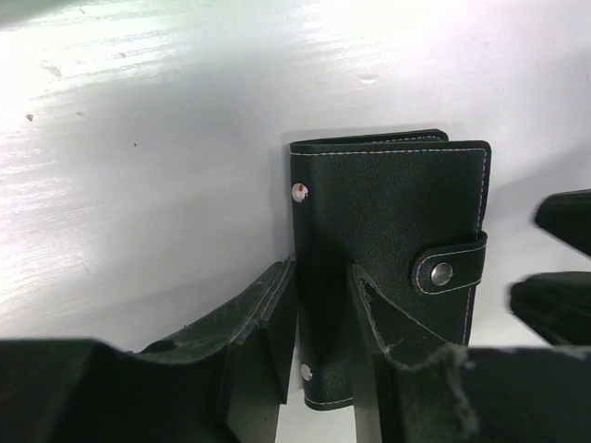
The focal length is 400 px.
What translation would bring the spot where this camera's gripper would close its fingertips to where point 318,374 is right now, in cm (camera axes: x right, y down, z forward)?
(0.0, 4.1, 0.6)

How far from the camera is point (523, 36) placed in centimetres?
16.9

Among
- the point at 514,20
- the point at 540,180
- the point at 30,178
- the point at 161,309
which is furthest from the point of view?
the point at 540,180

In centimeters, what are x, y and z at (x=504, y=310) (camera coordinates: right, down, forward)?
(11.4, 4.9, 20.8)

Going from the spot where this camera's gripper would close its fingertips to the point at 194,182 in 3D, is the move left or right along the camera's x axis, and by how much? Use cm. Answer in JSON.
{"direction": "left", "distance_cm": 4.1}

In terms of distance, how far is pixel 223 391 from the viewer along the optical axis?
0.207 ft

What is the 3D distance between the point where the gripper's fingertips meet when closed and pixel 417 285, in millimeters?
40

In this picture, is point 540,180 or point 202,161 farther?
point 540,180

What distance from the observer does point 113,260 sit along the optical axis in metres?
0.129

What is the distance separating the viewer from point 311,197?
0.136 metres

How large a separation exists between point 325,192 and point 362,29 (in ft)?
0.197

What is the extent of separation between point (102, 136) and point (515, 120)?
0.559 feet

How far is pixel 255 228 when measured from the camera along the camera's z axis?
14.4cm

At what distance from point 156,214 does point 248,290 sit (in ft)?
0.136

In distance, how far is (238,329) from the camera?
0.276 feet

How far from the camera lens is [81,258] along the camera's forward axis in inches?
4.93

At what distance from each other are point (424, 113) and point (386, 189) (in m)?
0.042

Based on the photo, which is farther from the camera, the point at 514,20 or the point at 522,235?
the point at 522,235

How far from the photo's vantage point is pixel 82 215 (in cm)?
12.3

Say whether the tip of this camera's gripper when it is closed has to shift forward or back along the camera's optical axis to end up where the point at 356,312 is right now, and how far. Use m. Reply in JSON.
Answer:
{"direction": "back", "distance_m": 0.054}

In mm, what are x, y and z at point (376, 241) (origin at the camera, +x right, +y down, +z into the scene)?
(30, 7, 146)

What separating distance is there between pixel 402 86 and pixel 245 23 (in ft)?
0.206

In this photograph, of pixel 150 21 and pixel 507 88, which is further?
pixel 507 88

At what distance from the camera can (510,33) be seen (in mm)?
166

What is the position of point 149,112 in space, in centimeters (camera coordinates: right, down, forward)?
(-4.3, -3.2, 12.3)

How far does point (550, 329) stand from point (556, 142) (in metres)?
0.134

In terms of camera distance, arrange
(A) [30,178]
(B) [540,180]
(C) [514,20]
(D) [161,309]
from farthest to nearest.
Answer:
(B) [540,180] → (C) [514,20] → (D) [161,309] → (A) [30,178]
